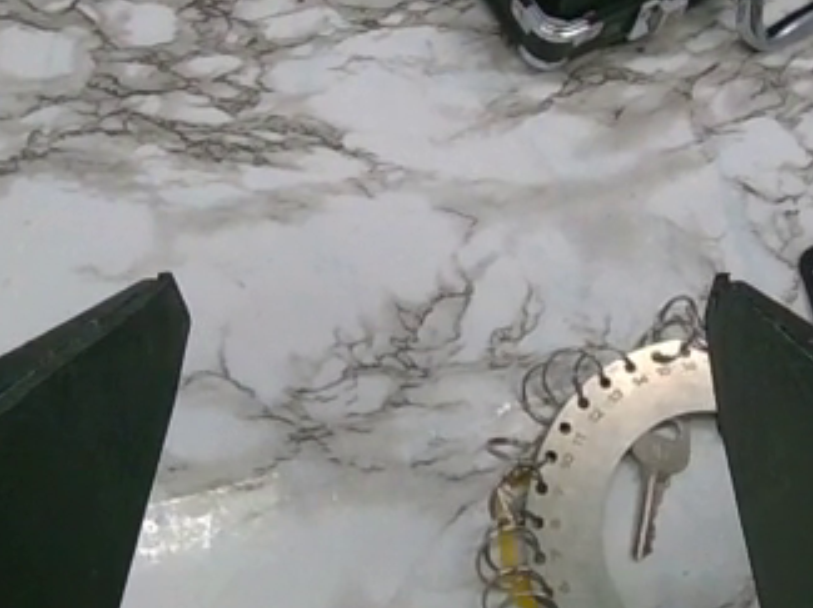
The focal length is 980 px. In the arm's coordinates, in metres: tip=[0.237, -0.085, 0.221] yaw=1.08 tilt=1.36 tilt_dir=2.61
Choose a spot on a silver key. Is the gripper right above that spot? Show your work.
Silver key: pixel (659, 451)
Where the gripper would land: (345, 520)
Gap right in the image: about 0.113 m
Gap up in the image: about 0.028 m
Image right, in the arm's axes = (cos(yaw), sin(yaw)) = (cos(1.08), sin(1.08)) = (0.471, 0.882)
Image up, in the arm's axes = (-sin(yaw), cos(yaw)) = (-0.882, 0.471)
Move = gap right * image right + gap up * image up = 0.113 * (0.471, 0.882) + 0.028 * (-0.882, 0.471) = (0.029, 0.113) m
Goal = tip + move = (0.237, -0.085) + (0.029, 0.113) = (0.266, 0.028) m
Length of the move = sqrt(0.029^2 + 0.113^2) = 0.117 m
Lined up (within 0.02 m)? 0.117 >= 0.02, so no
